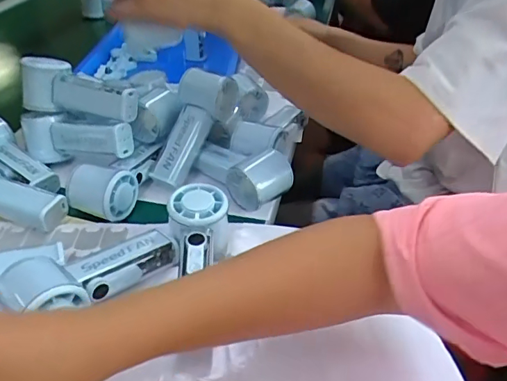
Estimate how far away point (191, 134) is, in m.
0.573
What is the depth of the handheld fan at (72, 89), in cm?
59.1
